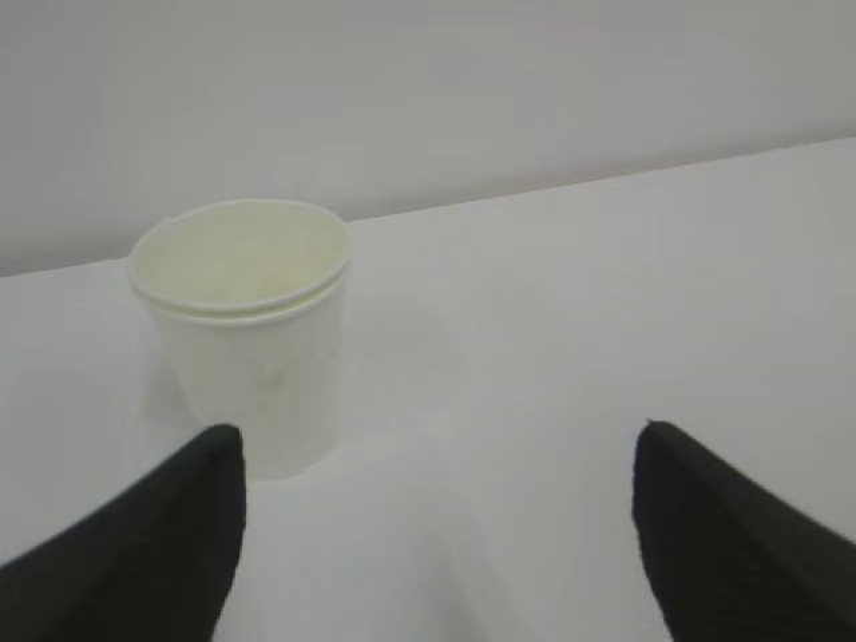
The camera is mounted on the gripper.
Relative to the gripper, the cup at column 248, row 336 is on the left.
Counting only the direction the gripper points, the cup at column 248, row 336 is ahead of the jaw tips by 82 mm.
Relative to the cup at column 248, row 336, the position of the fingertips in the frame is lower.
